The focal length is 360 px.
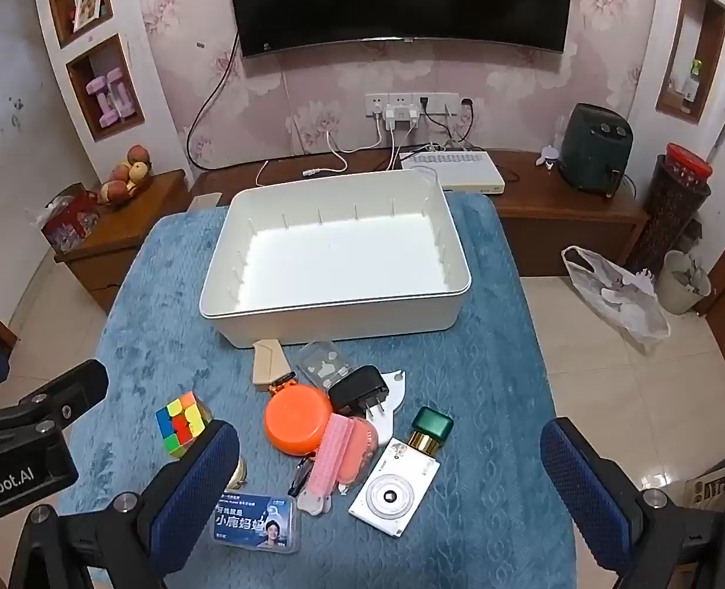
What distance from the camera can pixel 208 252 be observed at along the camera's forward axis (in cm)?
57.8

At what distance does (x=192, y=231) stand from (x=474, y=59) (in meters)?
1.06

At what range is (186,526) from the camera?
70 mm

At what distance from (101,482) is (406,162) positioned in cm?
118.8

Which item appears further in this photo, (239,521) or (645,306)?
(645,306)

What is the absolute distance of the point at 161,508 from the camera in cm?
6.5

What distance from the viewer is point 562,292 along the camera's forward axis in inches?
50.16

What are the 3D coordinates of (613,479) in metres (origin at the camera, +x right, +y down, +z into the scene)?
(0.061, 0.045, 0.064)

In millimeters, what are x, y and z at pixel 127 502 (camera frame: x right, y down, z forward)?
(-59, 49, 64)

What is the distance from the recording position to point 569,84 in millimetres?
1034

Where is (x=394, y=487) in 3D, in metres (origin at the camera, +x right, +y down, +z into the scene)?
(0.028, 0.182, 0.308)

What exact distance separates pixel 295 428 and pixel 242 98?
1.23 metres

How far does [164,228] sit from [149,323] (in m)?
0.24

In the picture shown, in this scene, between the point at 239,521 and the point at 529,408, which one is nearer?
the point at 239,521

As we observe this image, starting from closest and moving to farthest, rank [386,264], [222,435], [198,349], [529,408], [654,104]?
1. [222,435]
2. [529,408]
3. [198,349]
4. [386,264]
5. [654,104]

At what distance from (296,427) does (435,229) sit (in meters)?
0.35

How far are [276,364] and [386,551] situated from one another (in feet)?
0.78

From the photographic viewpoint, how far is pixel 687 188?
85.1 centimetres

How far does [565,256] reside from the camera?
1197 millimetres

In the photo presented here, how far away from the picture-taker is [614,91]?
1.01 metres

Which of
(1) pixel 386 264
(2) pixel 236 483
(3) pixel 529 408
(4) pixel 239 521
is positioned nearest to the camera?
(4) pixel 239 521

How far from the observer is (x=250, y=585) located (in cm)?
26.7
